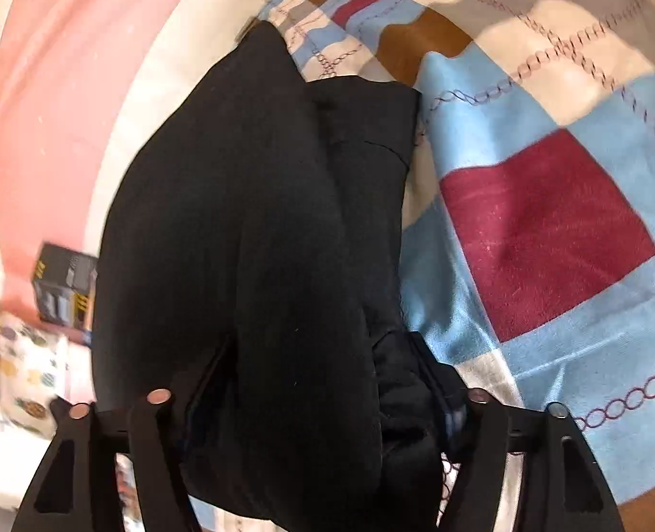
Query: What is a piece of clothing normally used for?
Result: It is normally worn to cover the body.
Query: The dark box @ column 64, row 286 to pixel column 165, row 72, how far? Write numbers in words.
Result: eighty-two centimetres
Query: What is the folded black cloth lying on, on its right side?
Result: A patterned, multicoloured fabric
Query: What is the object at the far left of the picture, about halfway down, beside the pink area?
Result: It is a small dark box with some yellow markings.
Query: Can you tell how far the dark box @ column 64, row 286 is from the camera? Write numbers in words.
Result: seventy-five centimetres
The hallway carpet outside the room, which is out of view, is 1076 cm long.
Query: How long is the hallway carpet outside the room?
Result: The hallway carpet is 1076 cm long.
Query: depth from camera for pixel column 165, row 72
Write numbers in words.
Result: forty-eight centimetres
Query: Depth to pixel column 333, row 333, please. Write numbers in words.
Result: nine centimetres
